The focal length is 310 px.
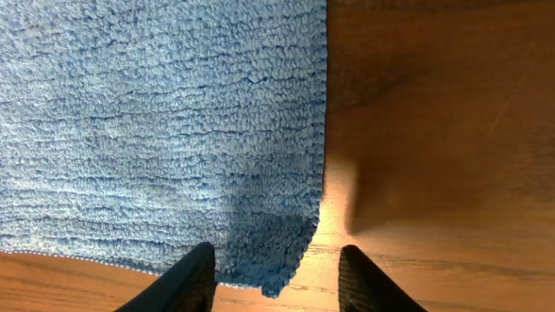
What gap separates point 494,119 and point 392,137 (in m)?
0.026

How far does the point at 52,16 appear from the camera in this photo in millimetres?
92

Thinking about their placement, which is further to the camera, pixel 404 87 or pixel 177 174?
pixel 177 174

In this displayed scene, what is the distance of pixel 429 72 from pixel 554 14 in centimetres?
2.8

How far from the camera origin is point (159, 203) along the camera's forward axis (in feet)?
0.362

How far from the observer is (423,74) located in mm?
81

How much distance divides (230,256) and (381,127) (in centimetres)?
6.7

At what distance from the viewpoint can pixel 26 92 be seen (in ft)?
0.345

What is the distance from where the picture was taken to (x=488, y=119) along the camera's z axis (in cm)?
8.2

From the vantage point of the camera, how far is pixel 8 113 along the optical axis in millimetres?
110

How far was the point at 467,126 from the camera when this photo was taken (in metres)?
0.084

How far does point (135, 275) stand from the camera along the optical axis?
0.449 feet

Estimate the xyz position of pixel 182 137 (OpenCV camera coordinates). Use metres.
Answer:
(-0.031, -0.006, 0.099)

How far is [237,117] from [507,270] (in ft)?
0.327

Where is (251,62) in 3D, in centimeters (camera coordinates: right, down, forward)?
(-0.7, -2.6, 8.6)

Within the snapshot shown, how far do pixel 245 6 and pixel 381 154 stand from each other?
57mm

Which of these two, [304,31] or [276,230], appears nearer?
[304,31]

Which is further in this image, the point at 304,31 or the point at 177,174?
the point at 177,174

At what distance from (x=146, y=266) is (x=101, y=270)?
0.036m

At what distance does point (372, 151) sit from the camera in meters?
0.092

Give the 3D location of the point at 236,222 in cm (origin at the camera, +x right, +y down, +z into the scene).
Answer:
(-1.4, 2.3, 10.7)
